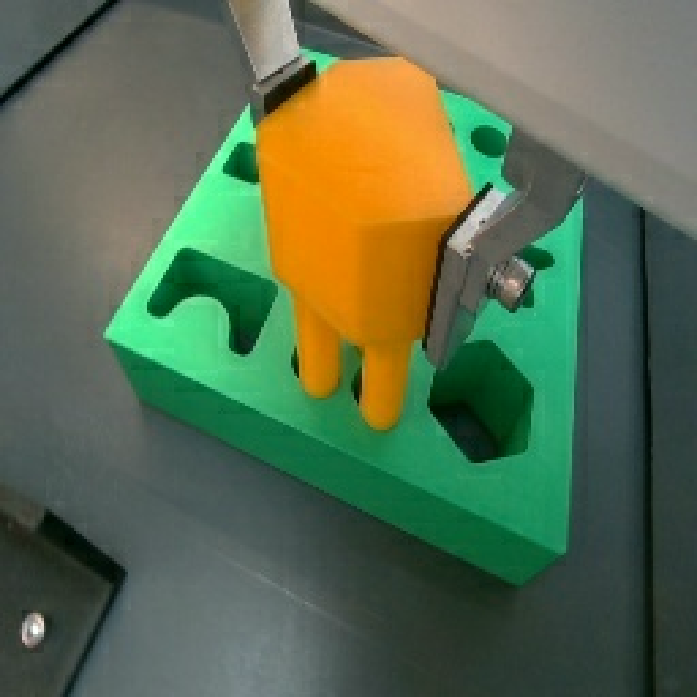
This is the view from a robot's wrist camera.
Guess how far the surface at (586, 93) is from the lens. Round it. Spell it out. six centimetres
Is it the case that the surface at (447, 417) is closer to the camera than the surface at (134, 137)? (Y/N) Y
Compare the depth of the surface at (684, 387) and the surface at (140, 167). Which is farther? the surface at (140, 167)
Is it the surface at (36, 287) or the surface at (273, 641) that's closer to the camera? the surface at (273, 641)
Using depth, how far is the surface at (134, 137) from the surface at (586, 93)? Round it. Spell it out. thirty-eight centimetres
